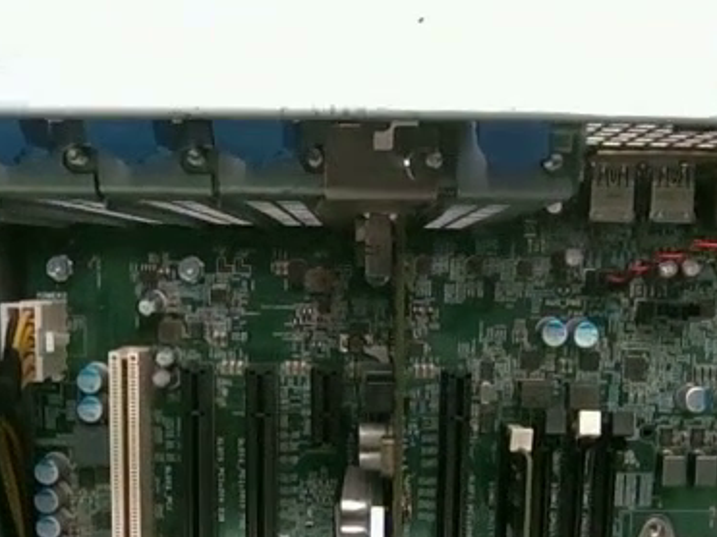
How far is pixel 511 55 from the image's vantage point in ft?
0.300

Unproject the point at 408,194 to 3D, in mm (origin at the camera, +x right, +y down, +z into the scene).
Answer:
(9, -12, 131)

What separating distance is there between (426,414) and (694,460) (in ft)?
0.285

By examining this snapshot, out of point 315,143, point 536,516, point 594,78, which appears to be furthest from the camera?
point 536,516

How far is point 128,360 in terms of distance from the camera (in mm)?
228

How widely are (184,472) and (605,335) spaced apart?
14.2 centimetres

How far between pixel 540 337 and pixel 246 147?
0.144 meters

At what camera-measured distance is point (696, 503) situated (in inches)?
9.42

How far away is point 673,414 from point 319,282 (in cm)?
12.1

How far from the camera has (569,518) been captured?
0.781 feet

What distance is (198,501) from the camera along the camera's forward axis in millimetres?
239

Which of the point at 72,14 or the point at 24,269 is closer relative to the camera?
the point at 72,14

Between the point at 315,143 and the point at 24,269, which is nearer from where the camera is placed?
the point at 315,143

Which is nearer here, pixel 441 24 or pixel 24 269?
pixel 441 24

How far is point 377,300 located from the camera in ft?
0.790

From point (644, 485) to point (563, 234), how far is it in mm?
86

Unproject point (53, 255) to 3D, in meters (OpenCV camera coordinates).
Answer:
(-0.096, -0.004, 0.242)

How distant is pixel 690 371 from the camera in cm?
24.0

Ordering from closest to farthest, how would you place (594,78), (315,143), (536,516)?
(594,78) → (315,143) → (536,516)

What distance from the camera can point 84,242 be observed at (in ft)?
0.794

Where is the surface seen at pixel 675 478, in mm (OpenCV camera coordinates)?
(101, 67, 236)

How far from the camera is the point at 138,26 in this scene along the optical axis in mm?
92
